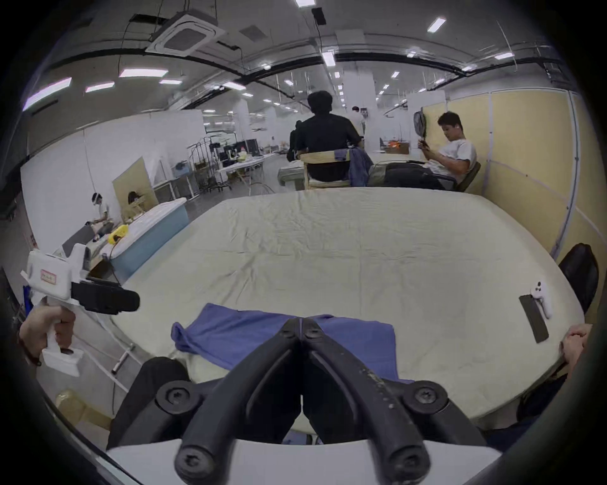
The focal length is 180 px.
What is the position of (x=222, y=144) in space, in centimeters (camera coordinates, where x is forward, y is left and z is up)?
(578.9, 312.4, 379.8)

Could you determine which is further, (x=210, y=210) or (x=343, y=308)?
(x=210, y=210)

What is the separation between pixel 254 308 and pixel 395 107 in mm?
7665

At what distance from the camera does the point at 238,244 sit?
69.2 centimetres

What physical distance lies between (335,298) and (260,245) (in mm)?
365

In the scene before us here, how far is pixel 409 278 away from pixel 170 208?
3.932ft

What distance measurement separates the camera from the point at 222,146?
5.74 m

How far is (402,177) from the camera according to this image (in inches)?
50.31

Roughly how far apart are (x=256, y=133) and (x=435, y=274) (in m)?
8.33

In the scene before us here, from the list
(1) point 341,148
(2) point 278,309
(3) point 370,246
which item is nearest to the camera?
(2) point 278,309

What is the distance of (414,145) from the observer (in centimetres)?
278.9

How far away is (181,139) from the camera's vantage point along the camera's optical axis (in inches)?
162.99

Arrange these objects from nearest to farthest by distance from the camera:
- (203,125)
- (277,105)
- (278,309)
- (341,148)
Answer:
1. (278,309)
2. (341,148)
3. (203,125)
4. (277,105)

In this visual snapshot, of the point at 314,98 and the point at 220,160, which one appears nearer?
the point at 314,98

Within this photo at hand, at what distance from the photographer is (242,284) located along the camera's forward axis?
19.64 inches

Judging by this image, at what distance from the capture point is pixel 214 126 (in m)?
5.97

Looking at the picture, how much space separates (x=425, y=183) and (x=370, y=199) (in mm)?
665

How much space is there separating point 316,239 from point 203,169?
5.48 meters

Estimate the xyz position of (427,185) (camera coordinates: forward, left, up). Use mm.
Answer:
(1122, -955, 445)

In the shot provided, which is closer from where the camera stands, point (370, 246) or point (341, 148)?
point (370, 246)

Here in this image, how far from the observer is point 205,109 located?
18.396 feet

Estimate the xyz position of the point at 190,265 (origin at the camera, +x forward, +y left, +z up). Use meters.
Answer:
(0.617, 0.447, -0.090)

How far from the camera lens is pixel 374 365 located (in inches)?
9.65
